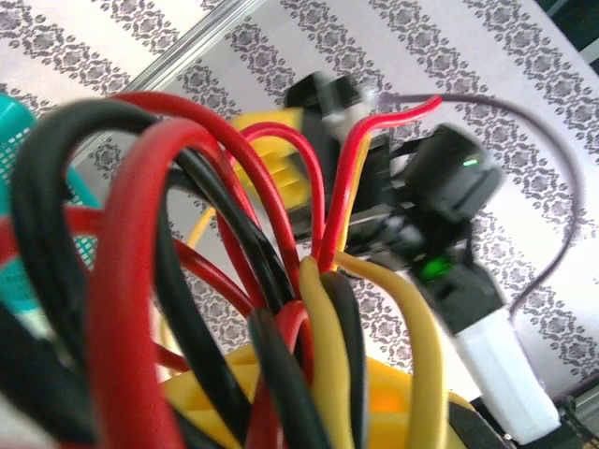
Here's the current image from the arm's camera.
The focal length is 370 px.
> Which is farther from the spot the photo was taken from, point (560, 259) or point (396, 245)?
Point (560, 259) is deeper.
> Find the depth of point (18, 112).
Looks like 22.9 in.
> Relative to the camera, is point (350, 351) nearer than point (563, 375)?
yes
